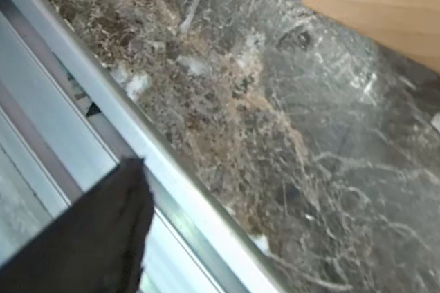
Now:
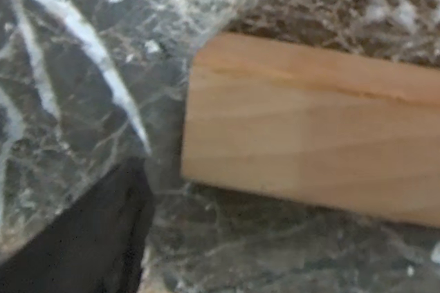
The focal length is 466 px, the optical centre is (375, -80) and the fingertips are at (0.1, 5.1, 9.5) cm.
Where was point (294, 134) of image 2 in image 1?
out of view
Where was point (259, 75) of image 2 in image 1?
out of view
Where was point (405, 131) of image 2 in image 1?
[430, 4]
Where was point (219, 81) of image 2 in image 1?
out of view
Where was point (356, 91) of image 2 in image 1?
out of view
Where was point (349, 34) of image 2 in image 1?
out of view
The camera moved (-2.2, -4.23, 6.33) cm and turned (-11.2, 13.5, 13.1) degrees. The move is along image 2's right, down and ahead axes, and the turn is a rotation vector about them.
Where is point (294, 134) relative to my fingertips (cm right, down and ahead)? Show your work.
Match in image 1: out of view, so can't triangulate
Depth ≈ 9.0 cm
Right of the camera ≈ -1.6 cm
Down from the camera ≈ 3.8 cm
Offset = (right, down, depth) - fingertips = (-1.6, 3.8, 9.0) - (0.1, 5.1, 9.5) = (-1.7, -1.3, -0.5) cm
Is that point where the fingertips would close? maybe
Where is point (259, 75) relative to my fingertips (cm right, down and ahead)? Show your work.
Match in image 1: out of view, so can't triangulate
Depth ≈ 8.9 cm
Right of the camera ≈ -2.2 cm
Down from the camera ≈ 2.8 cm
Offset = (right, down, depth) - fingertips = (-2.2, 2.8, 8.9) - (0.1, 5.1, 9.5) = (-2.3, -2.3, -0.6) cm
Is that point where the fingertips would close? no
